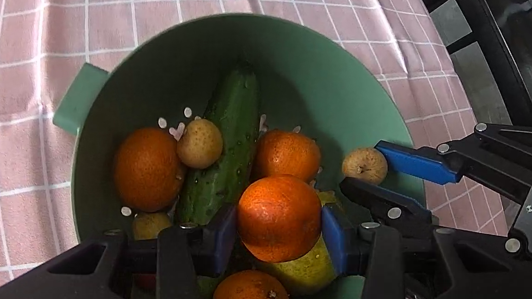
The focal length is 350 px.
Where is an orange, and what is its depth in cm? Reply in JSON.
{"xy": [279, 209], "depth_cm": 13.8}
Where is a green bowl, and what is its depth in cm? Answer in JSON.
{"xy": [315, 87], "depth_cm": 23.5}
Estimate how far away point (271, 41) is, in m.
0.206
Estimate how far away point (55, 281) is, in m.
0.060
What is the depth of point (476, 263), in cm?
7.8
